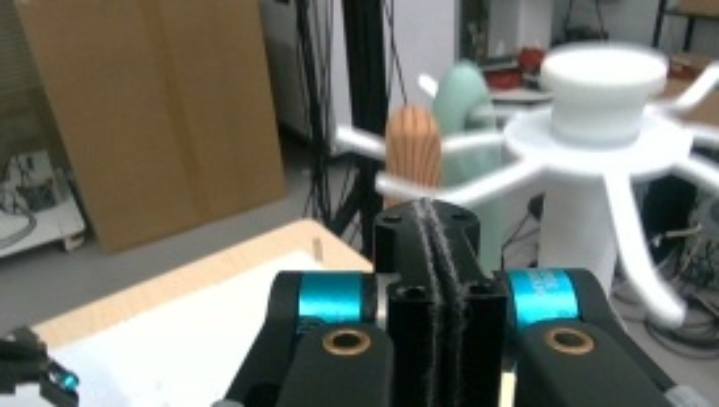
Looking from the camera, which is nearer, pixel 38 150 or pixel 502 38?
pixel 38 150

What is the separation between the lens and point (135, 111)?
6.335ft

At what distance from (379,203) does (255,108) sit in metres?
0.723

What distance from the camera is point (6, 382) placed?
474 mm

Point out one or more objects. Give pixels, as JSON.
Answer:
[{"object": "hook ring", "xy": [596, 127]}]

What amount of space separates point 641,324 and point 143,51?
1.732 meters

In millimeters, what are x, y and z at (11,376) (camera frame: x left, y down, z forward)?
(294, 147, 475)

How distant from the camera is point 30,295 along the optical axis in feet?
6.171

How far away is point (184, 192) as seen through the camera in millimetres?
2125

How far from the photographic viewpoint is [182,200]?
213.3cm

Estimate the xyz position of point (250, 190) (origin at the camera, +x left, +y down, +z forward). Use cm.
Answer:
(43.1, -5.0, 226.8)

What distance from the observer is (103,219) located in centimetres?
201.6

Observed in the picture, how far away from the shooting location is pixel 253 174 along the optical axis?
2251mm

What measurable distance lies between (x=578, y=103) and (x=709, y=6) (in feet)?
10.402

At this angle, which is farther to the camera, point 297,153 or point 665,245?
point 297,153

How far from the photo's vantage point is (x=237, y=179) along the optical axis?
7.294 feet

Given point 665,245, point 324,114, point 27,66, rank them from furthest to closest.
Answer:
point 27,66 → point 665,245 → point 324,114

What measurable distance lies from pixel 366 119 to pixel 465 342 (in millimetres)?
1545
